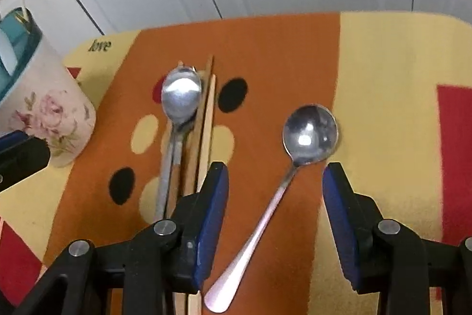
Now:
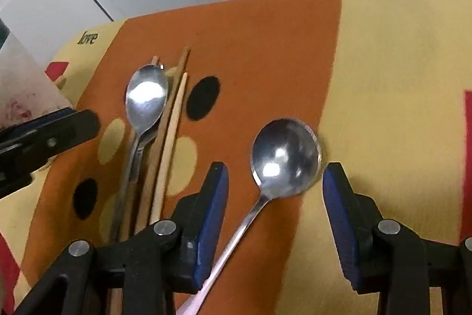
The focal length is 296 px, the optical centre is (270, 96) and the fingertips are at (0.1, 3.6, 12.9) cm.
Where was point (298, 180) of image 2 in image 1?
[325, 148]
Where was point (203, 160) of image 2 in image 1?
[239, 144]
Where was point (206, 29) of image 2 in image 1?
[226, 39]
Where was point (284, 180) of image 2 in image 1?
[315, 147]
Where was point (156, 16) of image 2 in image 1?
[173, 28]
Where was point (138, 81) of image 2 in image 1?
[173, 80]
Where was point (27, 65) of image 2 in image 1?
[57, 64]
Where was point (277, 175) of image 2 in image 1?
[309, 144]
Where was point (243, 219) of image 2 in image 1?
[279, 186]
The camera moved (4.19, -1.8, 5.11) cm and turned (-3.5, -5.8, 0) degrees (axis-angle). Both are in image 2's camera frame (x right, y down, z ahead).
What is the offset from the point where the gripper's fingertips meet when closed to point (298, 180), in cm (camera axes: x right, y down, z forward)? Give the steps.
In image 1: (325, 148)
Lens distortion: small
With the camera's turn undone = (325, 148) rotated by (3.5, 5.8, 0) degrees = (356, 131)
Parallax in x = 356 - 298 = 58 px
Pixels from centre = 356 - 270 = 86 px
Depth = (focal length · move right - pixels from centre · move ahead) / parallax = (296 · 4.19 - 86 · 5.11) / 58 = (1240.24 - 439.46) / 58 = 800.78 / 58 = 13.8 cm
Right of the camera ≈ 1.4 cm
Down from the camera ≈ 4.1 cm
Offset = (right, down, depth) - fingertips = (1.4, 4.1, 13.8) - (0.1, 3.6, 12.9) = (1.3, 0.5, 0.9) cm
Between the fingers? maybe
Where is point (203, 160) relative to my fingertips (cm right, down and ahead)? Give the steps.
In image 1: (239, 144)
Lens distortion: small
With the camera's turn undone = (239, 144) rotated by (3.5, 5.8, 0) degrees = (269, 125)
Parallax in x = 269 - 203 = 66 px
Pixels from centre = 269 - 270 = -1 px
Depth = (focal length · move right - pixels from centre · move ahead) / parallax = (296 · 4.19 - (-1) · 5.11) / 66 = (1240.24 - (-5.11)) / 66 = 1245.35 / 66 = 18.9 cm
Right of the camera ≈ -4.5 cm
Down from the camera ≈ 4.2 cm
Offset = (right, down, depth) - fingertips = (-4.5, 4.2, 18.9) - (0.1, 3.6, 12.9) = (-4.6, 0.6, 6.0) cm
Between the fingers? no
